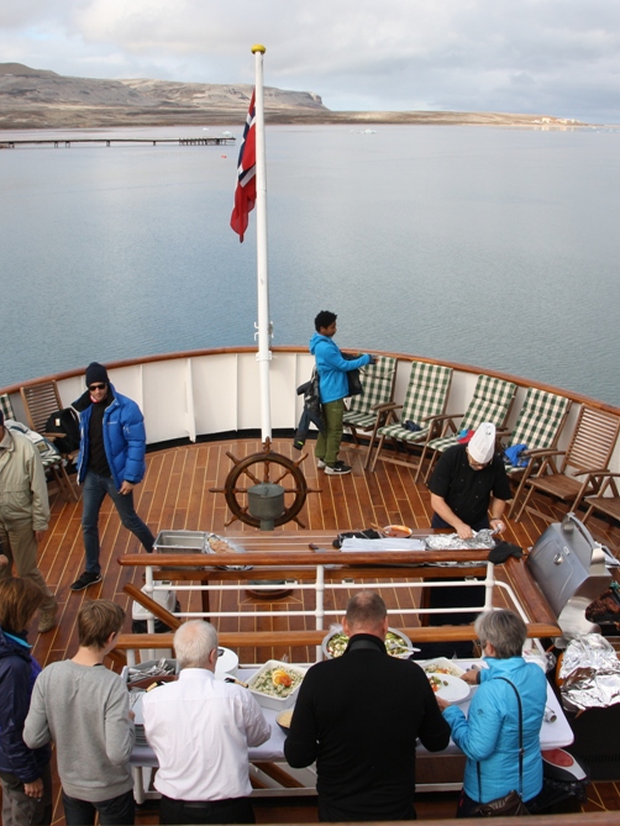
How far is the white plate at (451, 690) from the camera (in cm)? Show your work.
Edges: (432, 688), (470, 691)
True size ~ 15.0 cm
Size in the image = sqrt((470 - 432)**2 + (691 - 688)**2) = 38 px
Focal length ~ 830 px
Distance from the camera = focal length * true size / size in the image = 830 * 15.0 / 38 = 327.6 cm
